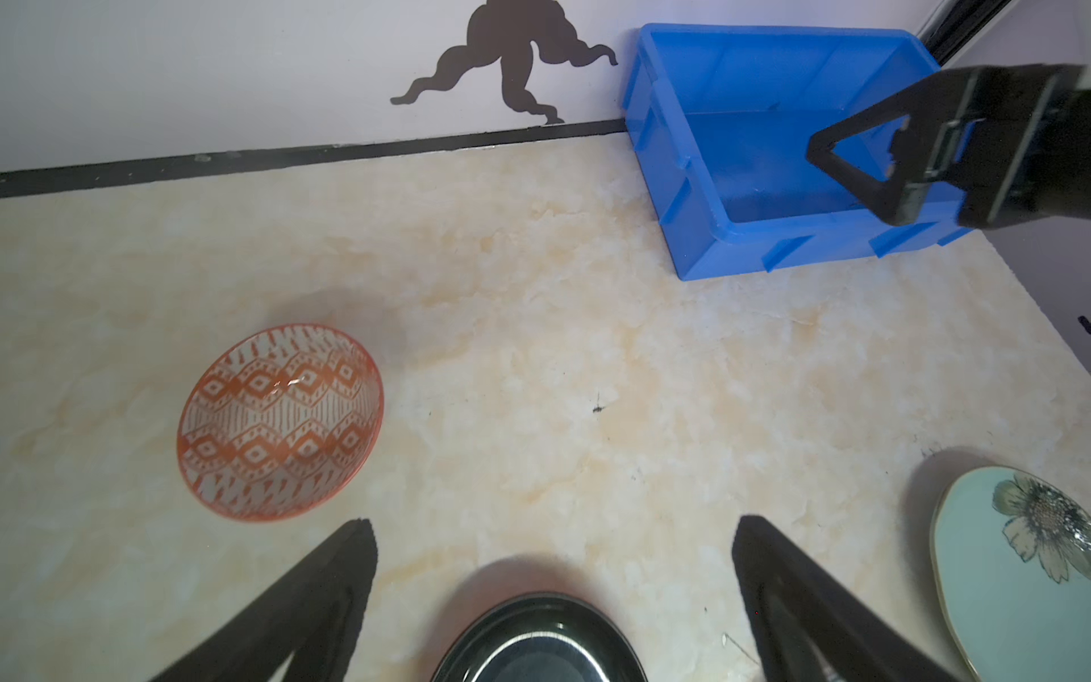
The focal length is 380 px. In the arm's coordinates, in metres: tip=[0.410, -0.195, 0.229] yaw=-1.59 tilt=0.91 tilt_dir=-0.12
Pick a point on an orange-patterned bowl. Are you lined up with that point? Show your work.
Orange-patterned bowl: at (280, 422)
Spot straight below the gripper: (508, 529)
Offset right in the picture ≈ -0.170 m
Offset up in the picture ≈ 0.069 m
Picture right, in the arm's axes = (cos(yaw), sin(yaw)) = (cos(-1.59), sin(-1.59)) = (-0.019, -1.000)
Picture up, in the arm's axes = (-sin(yaw), cos(yaw)) = (1.000, -0.019)
Move = offset right * picture right + offset up * picture up = -0.170 * (-0.019, -1.000) + 0.069 * (1.000, -0.019) = (0.072, 0.169) m
Target = tip + move = (0.410, -0.195) + (0.072, 0.169) = (0.482, -0.026) m
Length of the move = sqrt(0.072^2 + 0.169^2) = 0.184 m
Lined up (within 0.02 m)? 0.184 >= 0.02, so no
